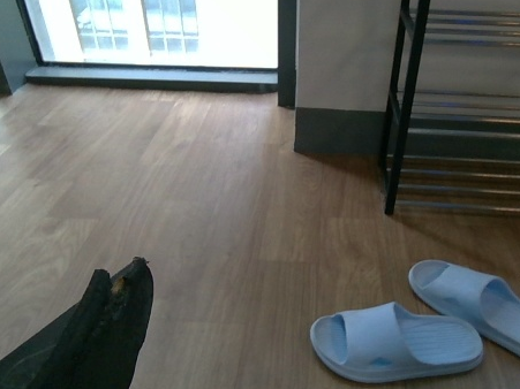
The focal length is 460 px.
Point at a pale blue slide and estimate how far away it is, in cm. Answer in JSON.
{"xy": [457, 291], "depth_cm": 70.3}
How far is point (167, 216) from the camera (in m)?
0.906
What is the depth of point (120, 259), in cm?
80.5
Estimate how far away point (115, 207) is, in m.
0.935
